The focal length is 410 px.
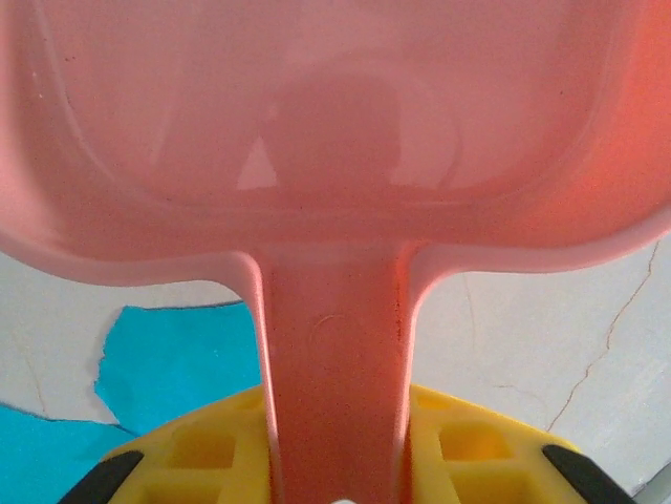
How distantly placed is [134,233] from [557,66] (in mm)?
98

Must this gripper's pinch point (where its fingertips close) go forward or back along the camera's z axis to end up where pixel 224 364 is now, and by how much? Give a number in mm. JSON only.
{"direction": "forward", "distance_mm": 45}

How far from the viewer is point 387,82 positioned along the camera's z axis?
0.095 m

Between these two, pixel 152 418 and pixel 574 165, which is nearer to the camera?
pixel 574 165

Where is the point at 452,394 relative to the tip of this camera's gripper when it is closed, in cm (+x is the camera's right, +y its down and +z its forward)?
(4.2, 1.9, 6.1)

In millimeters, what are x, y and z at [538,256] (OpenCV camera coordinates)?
(30, 1, 61)

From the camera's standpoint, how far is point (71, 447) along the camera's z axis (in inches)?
5.88

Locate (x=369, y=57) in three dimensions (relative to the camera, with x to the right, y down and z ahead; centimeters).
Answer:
(0.8, -4.4, 9.4)

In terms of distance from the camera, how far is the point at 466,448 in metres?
0.075

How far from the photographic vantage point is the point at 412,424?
76 mm

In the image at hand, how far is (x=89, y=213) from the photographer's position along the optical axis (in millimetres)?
79

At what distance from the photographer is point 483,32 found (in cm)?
9.3

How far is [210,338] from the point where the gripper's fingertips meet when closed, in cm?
5.9

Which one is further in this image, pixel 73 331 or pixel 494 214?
pixel 73 331

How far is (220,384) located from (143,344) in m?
0.029

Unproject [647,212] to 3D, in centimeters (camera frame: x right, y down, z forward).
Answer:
(4.8, -0.6, 6.3)

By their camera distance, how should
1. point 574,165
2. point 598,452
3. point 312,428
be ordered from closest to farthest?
point 312,428, point 574,165, point 598,452

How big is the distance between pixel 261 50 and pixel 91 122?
0.136ft

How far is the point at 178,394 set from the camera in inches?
5.62

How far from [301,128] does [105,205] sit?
46 millimetres

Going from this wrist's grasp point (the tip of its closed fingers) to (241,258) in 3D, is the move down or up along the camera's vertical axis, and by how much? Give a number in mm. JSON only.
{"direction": "up", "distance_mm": 34}

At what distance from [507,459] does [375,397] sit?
23 millimetres

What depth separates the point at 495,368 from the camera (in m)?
0.150

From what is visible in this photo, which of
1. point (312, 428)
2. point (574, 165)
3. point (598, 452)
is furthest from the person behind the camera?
point (598, 452)

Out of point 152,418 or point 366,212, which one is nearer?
point 366,212

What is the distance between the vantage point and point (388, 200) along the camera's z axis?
0.099 metres

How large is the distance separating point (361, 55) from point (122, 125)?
0.057m
